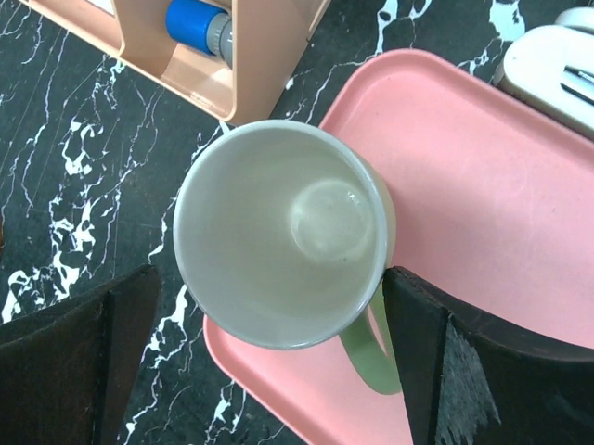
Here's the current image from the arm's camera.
### Which direction in the camera image, right or left, would you advise sending the gripper so it ends up farther from the white stapler located at (x=574, y=73)? Answer in JSON.
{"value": "left"}

### From the middle of the image, which direction, left or right, should a sideways sweep go so that it reaches the border having never met the white stapler located at (x=574, y=73)? Answer in JSON.
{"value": "left"}

